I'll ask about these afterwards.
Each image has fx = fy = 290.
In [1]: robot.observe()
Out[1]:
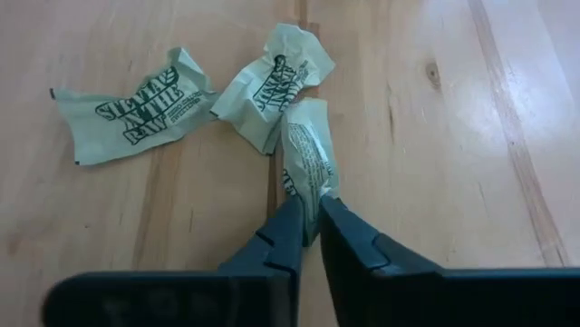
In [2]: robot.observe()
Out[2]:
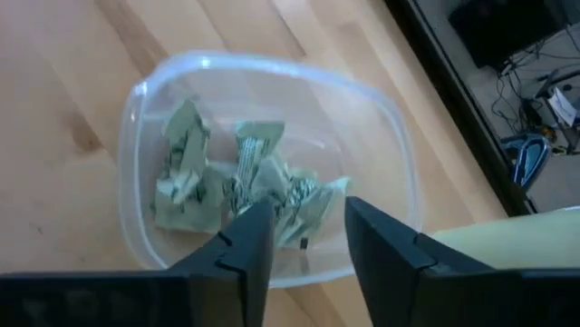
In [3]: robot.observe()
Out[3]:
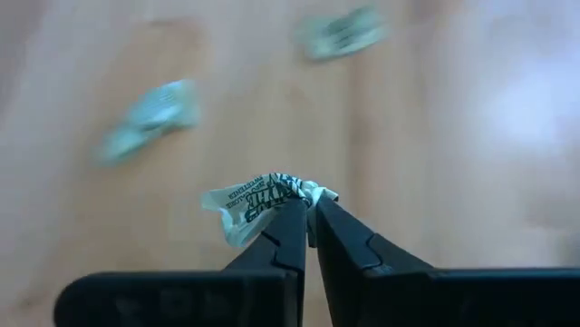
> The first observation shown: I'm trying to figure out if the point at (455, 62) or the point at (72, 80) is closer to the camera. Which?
the point at (72, 80)
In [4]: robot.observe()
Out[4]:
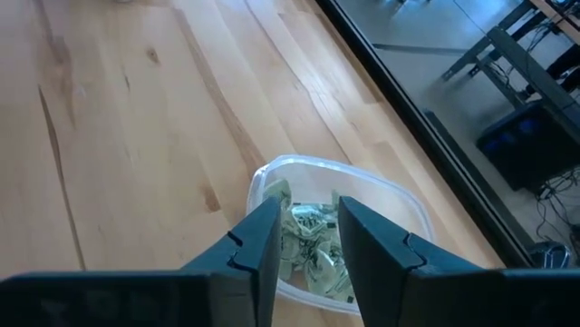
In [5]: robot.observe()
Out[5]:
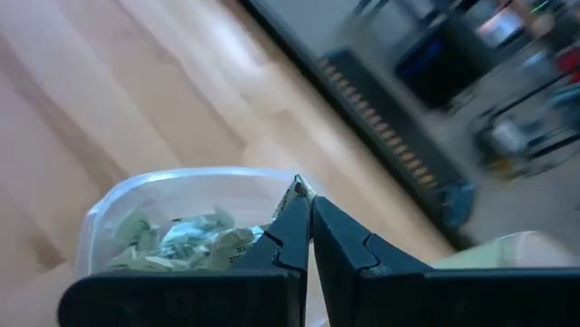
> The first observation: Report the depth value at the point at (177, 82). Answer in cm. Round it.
11 cm
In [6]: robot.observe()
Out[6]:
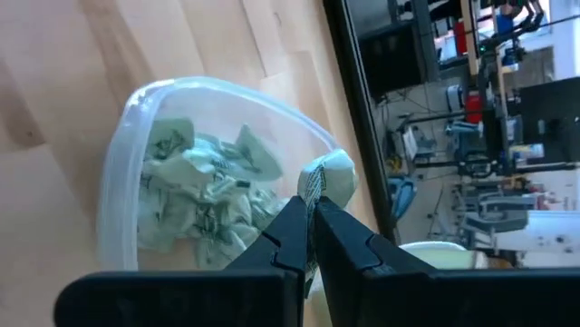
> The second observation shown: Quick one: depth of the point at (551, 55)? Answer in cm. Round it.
247 cm
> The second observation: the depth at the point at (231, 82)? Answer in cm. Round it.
18 cm
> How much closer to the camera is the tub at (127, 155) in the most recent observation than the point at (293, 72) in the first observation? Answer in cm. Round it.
3 cm
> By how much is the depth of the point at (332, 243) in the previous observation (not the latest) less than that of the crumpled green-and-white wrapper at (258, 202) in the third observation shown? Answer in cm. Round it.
4 cm
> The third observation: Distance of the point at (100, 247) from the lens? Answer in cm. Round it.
13 cm
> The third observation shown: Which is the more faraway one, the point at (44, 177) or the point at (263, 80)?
the point at (263, 80)
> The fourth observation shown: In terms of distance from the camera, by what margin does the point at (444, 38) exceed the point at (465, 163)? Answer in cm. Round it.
119 cm
